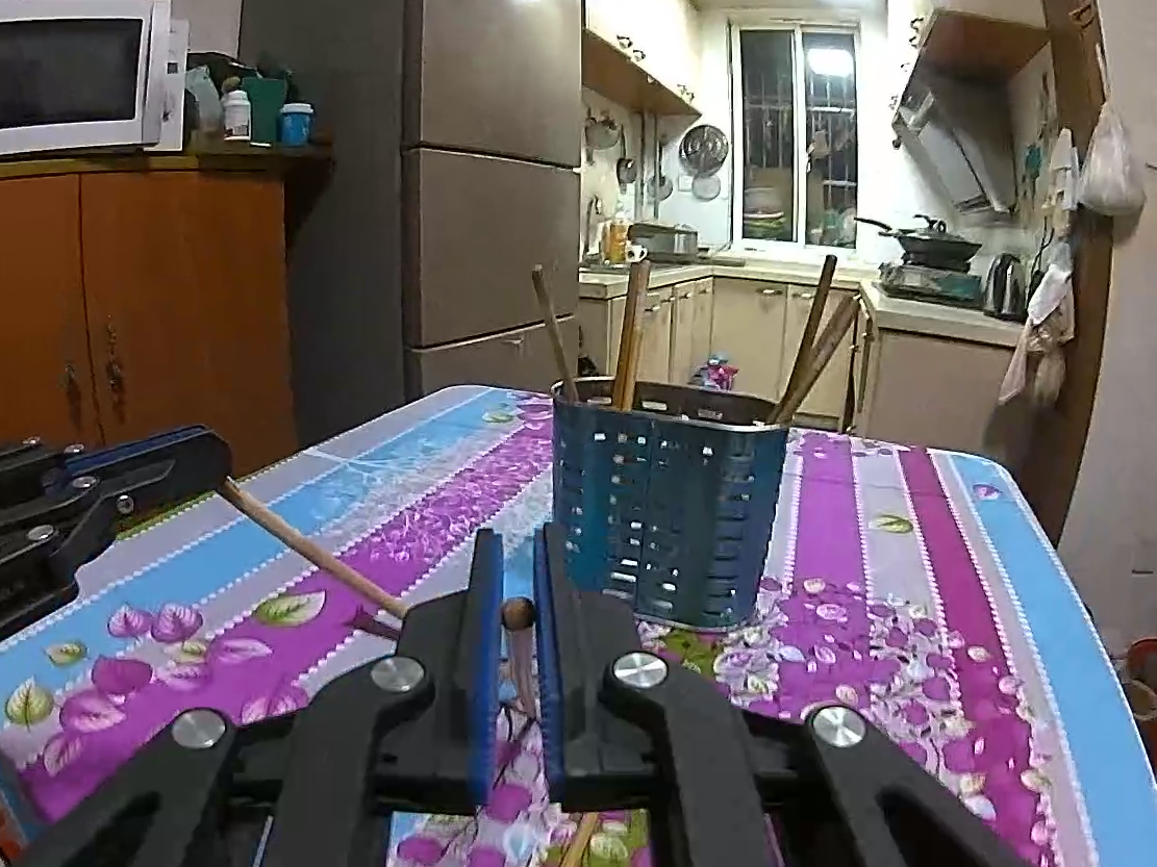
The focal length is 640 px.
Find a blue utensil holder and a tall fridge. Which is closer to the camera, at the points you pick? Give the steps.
Blue utensil holder: pixel (662, 494), depth: about 36.5 cm
Tall fridge: pixel (420, 5), depth: about 93.5 cm
Depths: 36.5 < 93.5
Answer: blue utensil holder
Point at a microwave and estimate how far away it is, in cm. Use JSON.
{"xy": [49, 71], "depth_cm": 62.8}
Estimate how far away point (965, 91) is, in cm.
166.9
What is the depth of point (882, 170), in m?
2.987
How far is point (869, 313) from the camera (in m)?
1.913
